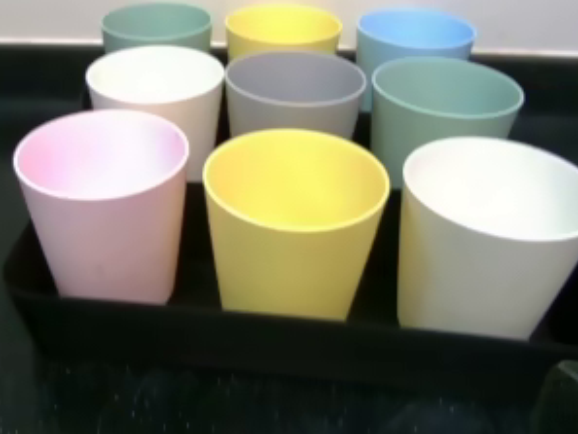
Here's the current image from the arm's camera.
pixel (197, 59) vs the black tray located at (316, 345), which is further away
pixel (197, 59)

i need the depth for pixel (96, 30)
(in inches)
21.6

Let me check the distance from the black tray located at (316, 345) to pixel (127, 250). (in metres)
0.095

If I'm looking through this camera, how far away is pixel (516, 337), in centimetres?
29.5

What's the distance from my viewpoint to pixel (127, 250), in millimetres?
280

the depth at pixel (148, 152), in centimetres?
32.9

